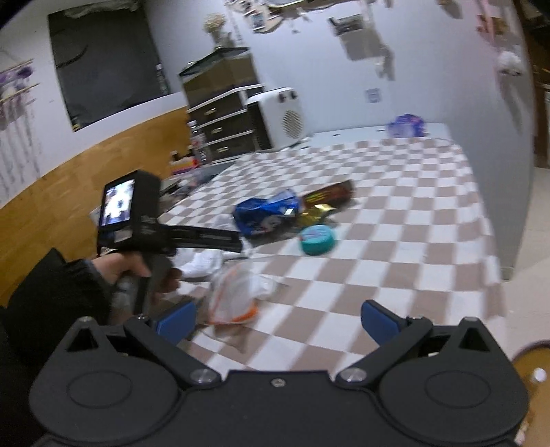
> What distance is the dark wrapper at (329,194) from the camera at? A rough figure will do. Tell me briefly.
391 mm, roughly.
> Seen from the camera, which is farther off, point (179,170) or the teal lid at (316,240)? Tell me briefly.
Point (179,170) is further away.
> Point (369,83) further away than the blue can at (264,213)? (Y/N)
Y
> how far away is the tissue at (203,262) from the camera in this shot
A rough figure will do. Tell me briefly.
It's 358 mm away.
> Depth of point (446,282) from the viewer? A rough figure will do. Tell me briefly.
That's 215 mm.
> I want to know how far point (146,266) is from the camera. A rough figure will do. Tell me briefly.
Approximately 233 mm.
> Determine the additional camera distance of point (400,52) over point (338,277). A rough figure will do. Tell me briefly.
That's about 394 mm.
